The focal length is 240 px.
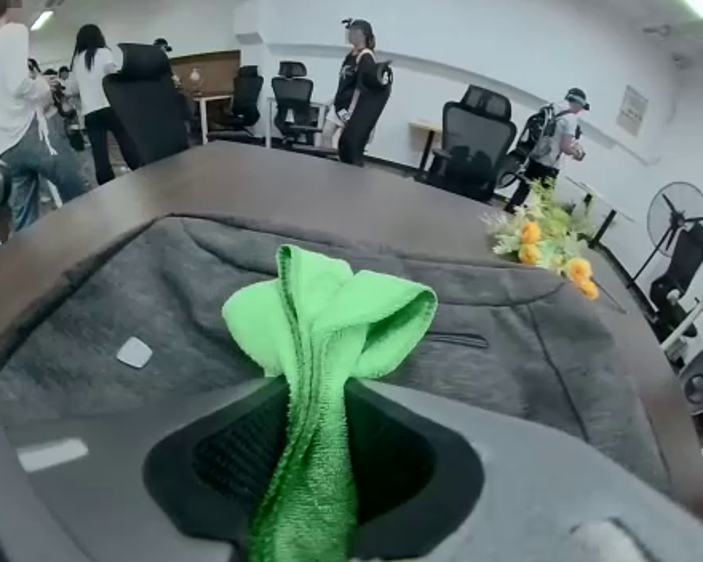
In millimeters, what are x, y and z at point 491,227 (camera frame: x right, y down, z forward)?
(274, -99, 437)

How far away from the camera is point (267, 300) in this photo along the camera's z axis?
4.37 inches

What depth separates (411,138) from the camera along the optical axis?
2.73m

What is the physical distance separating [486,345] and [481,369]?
2.1 centimetres

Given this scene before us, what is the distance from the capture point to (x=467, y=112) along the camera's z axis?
4.137 feet

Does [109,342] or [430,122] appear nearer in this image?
[109,342]

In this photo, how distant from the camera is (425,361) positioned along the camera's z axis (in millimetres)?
145

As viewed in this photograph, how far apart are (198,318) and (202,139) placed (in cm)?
394.7

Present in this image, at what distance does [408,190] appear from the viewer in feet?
1.67

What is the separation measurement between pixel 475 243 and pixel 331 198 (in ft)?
0.85

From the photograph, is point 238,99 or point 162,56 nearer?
point 162,56

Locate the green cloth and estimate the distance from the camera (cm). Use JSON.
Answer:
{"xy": [323, 369], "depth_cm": 9.1}

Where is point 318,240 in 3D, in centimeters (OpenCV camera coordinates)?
(-2.9, -3.7, 21.3)

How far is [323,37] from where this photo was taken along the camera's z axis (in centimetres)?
205.2

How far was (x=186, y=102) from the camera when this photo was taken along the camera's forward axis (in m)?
2.26

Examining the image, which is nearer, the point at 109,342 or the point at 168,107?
the point at 109,342

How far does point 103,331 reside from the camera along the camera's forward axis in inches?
4.60

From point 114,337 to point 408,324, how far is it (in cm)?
19.2
